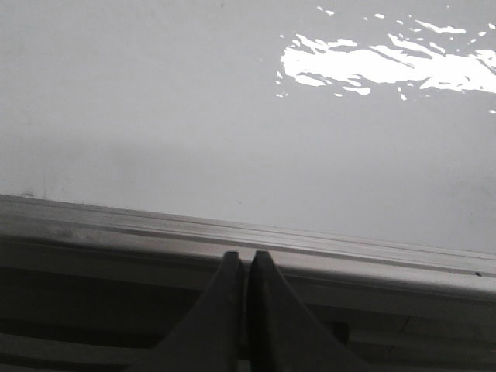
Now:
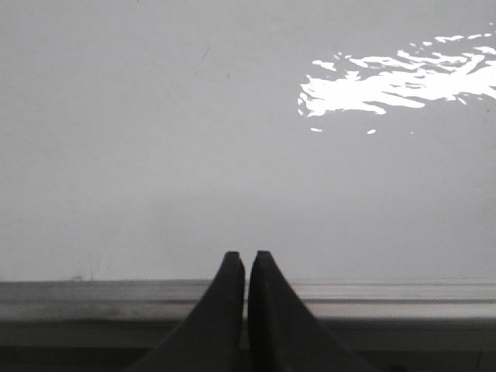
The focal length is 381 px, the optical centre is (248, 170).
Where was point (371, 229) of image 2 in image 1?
[347, 186]
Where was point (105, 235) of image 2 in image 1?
[63, 154]
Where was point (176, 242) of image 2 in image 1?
[142, 171]
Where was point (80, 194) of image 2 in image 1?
[40, 105]
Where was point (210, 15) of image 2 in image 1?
out of view
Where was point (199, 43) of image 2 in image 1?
out of view
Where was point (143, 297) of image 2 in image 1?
[99, 224]
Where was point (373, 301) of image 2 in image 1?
[338, 255]
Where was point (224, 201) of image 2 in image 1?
[199, 136]
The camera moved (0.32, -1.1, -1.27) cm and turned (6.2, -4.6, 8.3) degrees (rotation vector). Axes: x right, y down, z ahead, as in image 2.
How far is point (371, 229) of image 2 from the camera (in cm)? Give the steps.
Same point in image 1: (347, 186)
Lens distortion: small
With the camera's turn undone = (347, 186) rotated by (-6.2, 4.6, -8.3) degrees = (386, 211)
Shift in y = 211 - 229 = -18 px
Pixels from centre = 211 - 170 = 41 px
Depth = (focal length · move down - pixels from centre · move ahead) / shift = (381 · (-1.1) - 41 · (-1.27)) / (-18) = (-419.1 - (-52.07)) / (-18) = -367.03 / (-18) = 20.4 cm
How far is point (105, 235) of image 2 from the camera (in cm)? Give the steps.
Same point in image 1: (63, 154)
Lens distortion: small
With the camera's turn undone = (63, 154) rotated by (-6.2, 4.6, -8.3) degrees = (101, 219)
Shift in y = 219 - 235 = -16 px
Pixels from centre = 219 - 170 = 49 px
Depth = (focal length · move down - pixels from centre · move ahead) / shift = (381 · (-1.1) - 49 · (-1.27)) / (-16) = (-419.1 - (-62.23)) / (-16) = -356.87 / (-16) = 22.3 cm
